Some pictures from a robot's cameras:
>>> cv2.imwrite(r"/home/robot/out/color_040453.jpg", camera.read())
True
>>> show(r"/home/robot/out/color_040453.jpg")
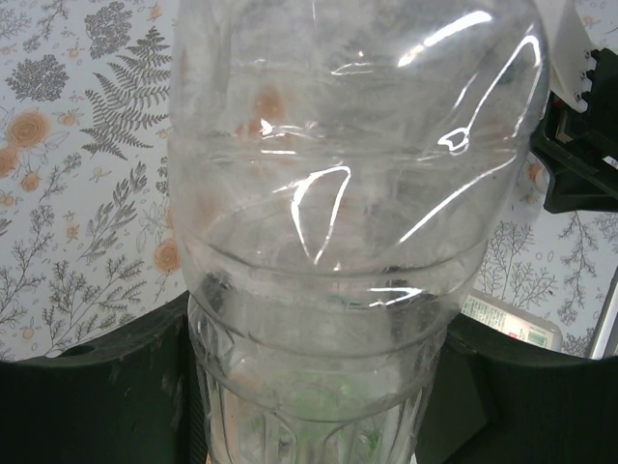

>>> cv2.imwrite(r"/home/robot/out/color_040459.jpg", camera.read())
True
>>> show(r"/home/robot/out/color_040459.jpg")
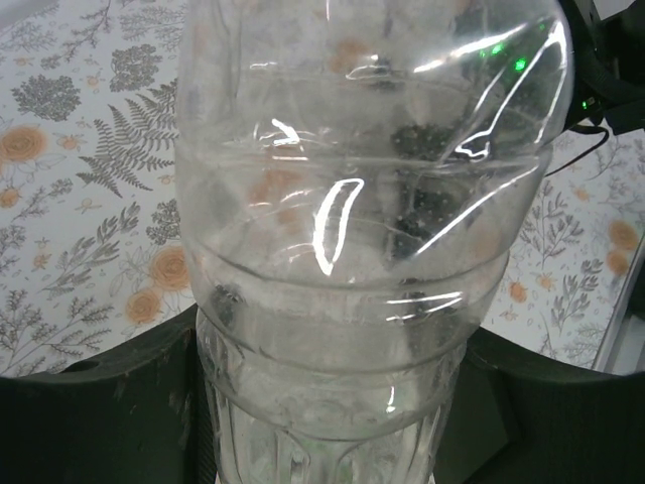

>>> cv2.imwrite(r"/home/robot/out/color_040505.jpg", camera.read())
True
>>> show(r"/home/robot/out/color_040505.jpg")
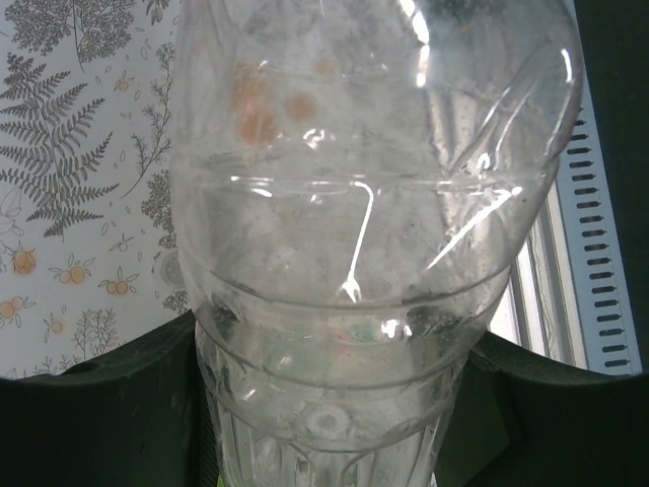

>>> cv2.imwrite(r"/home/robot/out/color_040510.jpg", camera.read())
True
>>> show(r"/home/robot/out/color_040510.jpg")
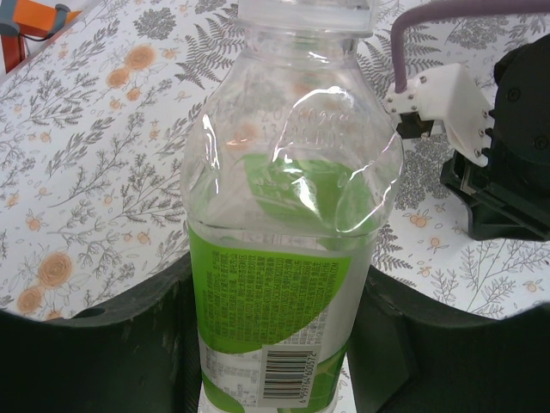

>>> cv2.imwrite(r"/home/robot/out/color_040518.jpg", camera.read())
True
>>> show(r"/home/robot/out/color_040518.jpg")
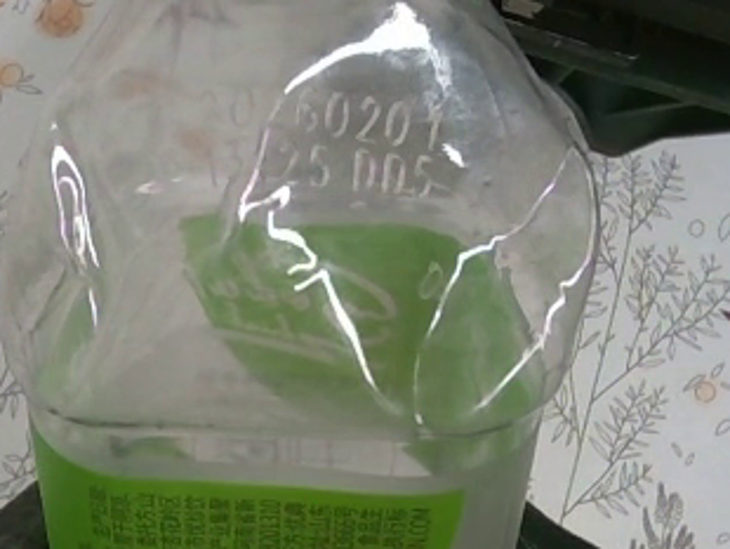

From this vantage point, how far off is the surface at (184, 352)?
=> 0.077 m
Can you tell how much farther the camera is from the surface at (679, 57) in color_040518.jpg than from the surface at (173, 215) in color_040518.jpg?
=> 0.196 m
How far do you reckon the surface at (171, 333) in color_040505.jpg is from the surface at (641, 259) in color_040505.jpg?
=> 0.354 m
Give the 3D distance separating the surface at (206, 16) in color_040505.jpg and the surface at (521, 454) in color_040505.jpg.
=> 0.342 m
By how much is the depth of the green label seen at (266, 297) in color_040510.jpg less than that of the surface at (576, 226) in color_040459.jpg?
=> 0.374 m
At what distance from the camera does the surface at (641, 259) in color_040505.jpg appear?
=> 0.306 m
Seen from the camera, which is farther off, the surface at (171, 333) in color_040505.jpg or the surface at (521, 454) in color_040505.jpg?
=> the surface at (171, 333) in color_040505.jpg
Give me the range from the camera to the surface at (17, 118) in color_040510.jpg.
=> 0.450 m
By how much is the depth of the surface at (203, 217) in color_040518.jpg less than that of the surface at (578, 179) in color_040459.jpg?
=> 0.407 m
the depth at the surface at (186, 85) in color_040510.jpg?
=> 0.436 m
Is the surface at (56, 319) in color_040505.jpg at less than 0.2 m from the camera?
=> no
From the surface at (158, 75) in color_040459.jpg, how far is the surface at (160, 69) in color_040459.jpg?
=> 0.009 m
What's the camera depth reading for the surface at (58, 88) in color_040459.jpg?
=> 0.406 m
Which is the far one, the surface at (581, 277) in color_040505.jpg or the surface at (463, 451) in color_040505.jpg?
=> the surface at (581, 277) in color_040505.jpg
